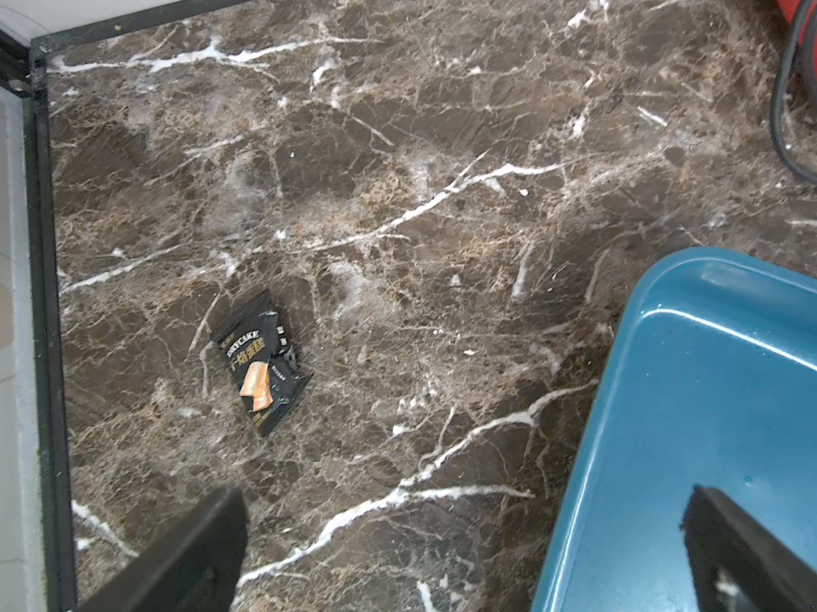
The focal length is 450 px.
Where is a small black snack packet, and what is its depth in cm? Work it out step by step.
Location: (253, 339)
Endpoints: (237, 311), (287, 413)
Size in the image = sqrt((287 - 237)^2 + (413 - 311)^2) = 114 px
Actual size ≈ 7.7 cm
Depth = focal length * actual size / size in the image = 450 * 7.7 / 114 = 30.4 cm
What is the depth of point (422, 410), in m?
0.311
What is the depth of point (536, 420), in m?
0.308
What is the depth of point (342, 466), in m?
0.305
